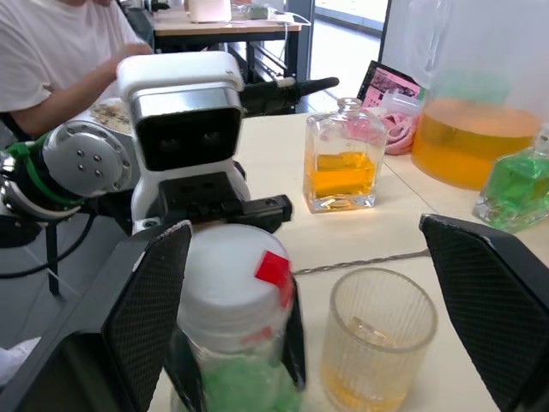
### please estimate depth for point (503,287)
Round it. Don't use digits.
three inches

### Is point (268,222) nearer the camera than point (439,156), or is it the reverse?
point (268,222)

### Report the point-to-point distance between point (268,222) and point (503,287). Round it. Don't use digits.
four inches

### Guess how far point (79,13) is from the lens. Round it. Don't use digits.
thirty-five inches

### i need the depth for point (162,279)
Round it. Don't use digits.
three inches

### Give me the range from the camera to point (441,202). Round it. Don't use digits.
nineteen inches

### Straight-line distance, point (439,156) to point (162,279)? Round it. Don't use digits.
twenty-one inches

### What's the camera's distance to point (334,294)? Round it. Don't use digits.
nine inches

